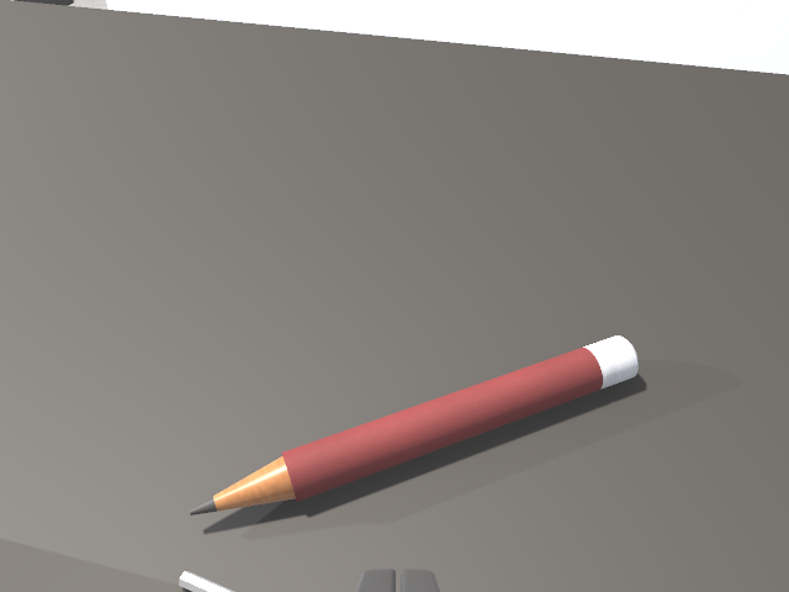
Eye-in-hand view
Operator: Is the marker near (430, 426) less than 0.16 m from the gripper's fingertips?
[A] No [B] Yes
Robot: B
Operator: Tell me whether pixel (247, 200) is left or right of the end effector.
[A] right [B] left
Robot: B
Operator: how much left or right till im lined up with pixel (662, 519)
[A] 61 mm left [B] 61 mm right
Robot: B
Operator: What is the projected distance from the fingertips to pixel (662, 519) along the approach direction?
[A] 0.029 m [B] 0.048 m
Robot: B
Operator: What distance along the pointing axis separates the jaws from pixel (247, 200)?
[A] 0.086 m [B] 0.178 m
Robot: B
